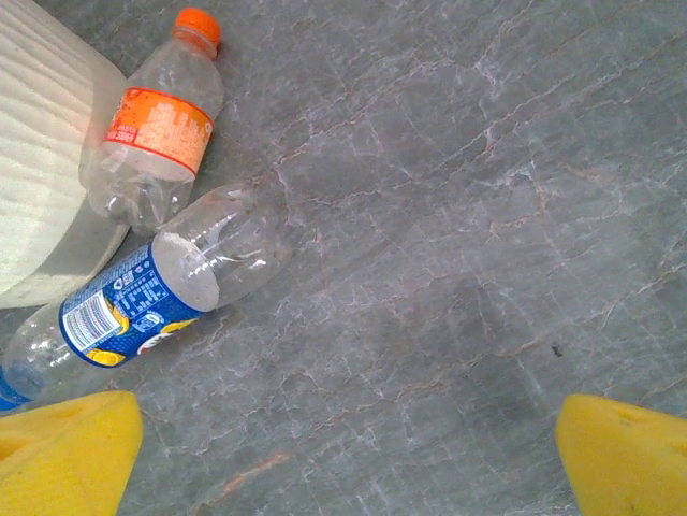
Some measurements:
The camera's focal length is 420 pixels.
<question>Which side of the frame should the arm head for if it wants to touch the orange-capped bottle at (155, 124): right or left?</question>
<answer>left</answer>
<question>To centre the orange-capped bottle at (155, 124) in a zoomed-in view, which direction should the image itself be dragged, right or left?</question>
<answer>right</answer>
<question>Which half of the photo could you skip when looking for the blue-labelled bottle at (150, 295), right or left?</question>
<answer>right</answer>
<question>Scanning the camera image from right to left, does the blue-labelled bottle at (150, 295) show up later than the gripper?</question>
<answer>yes</answer>
